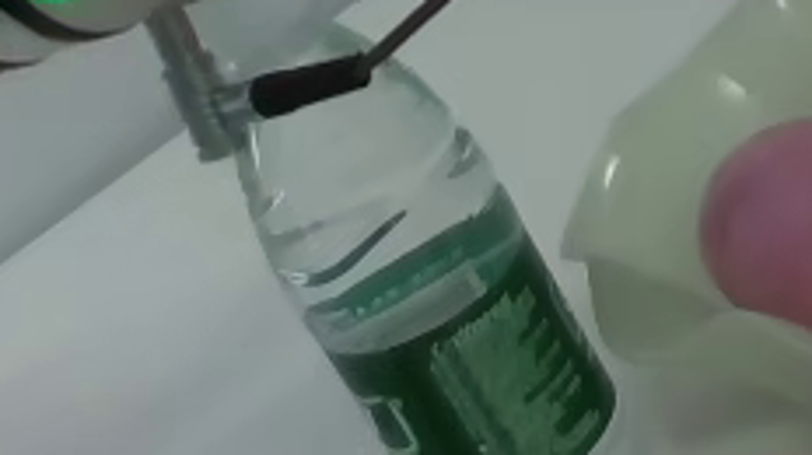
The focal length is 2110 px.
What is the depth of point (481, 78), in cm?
83.3
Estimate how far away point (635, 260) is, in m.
0.560
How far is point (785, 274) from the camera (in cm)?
52.0
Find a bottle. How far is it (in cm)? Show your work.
Location: (414, 274)
Endpoints: (346, 383), (547, 270)
Size in pixels = sqrt((547 - 346)^2 + (383 - 270)^2) = 231 px
Physical size ≈ 5.7 cm
Depth = focal length * physical size / size in pixels = 2110 * 5.7 / 231 = 52.1 cm
